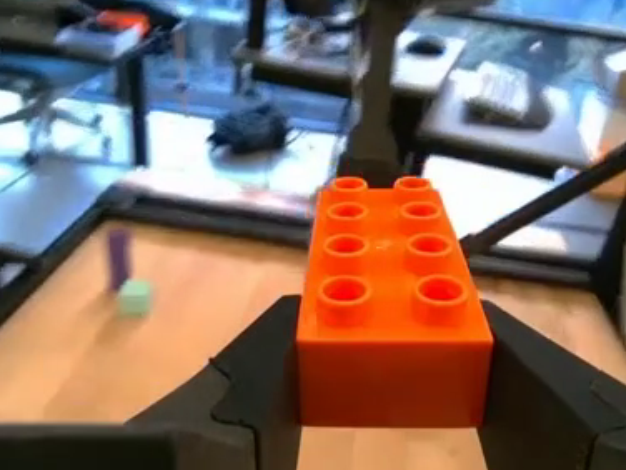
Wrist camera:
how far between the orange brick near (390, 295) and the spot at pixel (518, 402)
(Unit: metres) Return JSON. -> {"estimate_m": 0.031}
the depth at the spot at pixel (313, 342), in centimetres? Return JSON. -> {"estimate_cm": 8.5}
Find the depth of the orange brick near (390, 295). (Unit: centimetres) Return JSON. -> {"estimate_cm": 9.8}
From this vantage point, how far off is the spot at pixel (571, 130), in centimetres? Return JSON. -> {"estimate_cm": 118.9}
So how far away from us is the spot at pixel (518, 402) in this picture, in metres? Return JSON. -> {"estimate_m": 0.073}
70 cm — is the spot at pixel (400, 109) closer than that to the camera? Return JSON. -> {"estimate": false}
